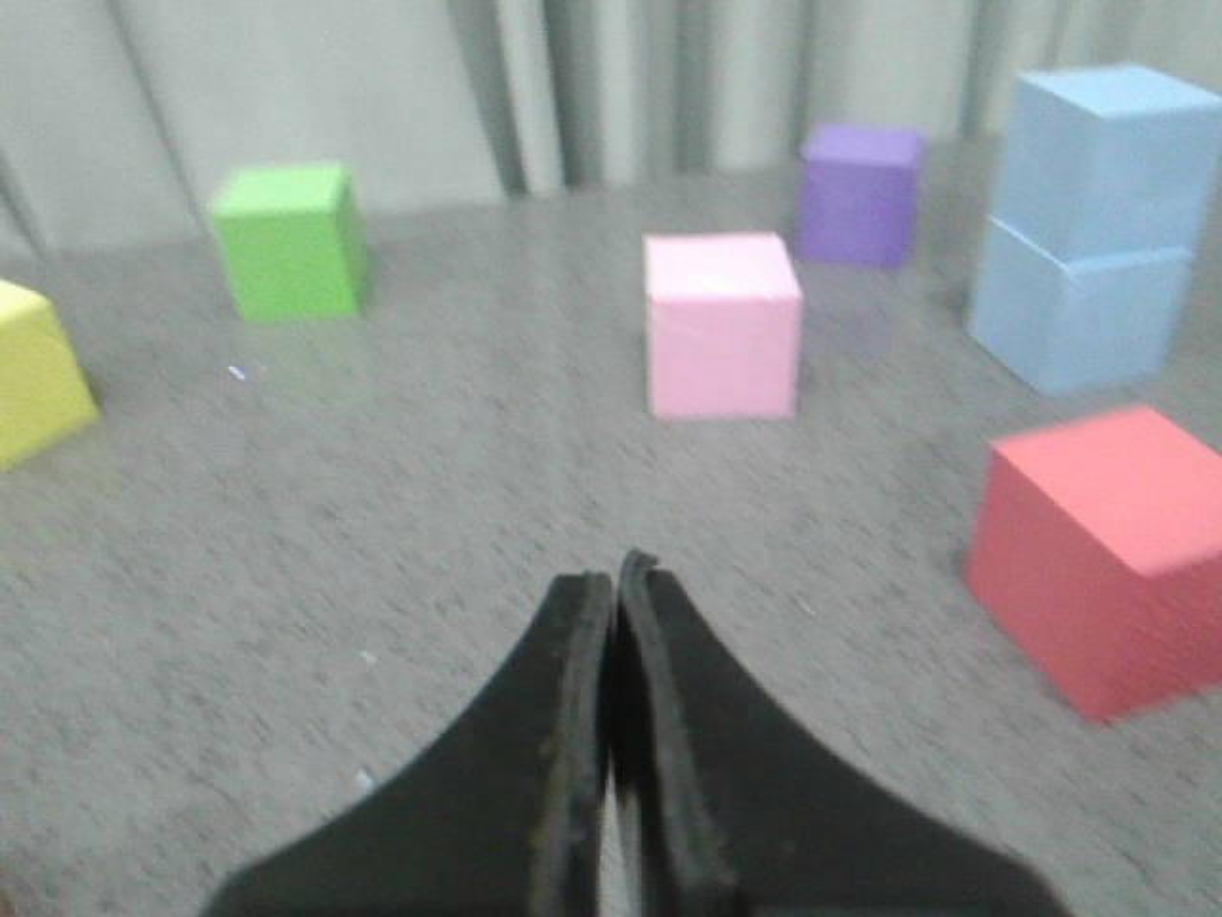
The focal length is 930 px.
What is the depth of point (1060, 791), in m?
0.261
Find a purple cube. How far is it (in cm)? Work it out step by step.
Position in the image: (860, 167)
Edge pixels: (800, 190), (916, 198)
Span in the image = sqrt((916 - 800)^2 + (198 - 190)^2) = 116 px
Physical span ≈ 6.2 cm
Distance from the camera = focal length * physical span / span in the image = 930 * 6.2 / 116 = 49.7 cm
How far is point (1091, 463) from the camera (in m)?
0.285
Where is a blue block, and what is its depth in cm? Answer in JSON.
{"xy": [1089, 323], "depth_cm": 40.7}
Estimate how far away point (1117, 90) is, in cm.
38.1
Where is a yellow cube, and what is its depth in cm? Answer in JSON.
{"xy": [44, 392], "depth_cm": 41.0}
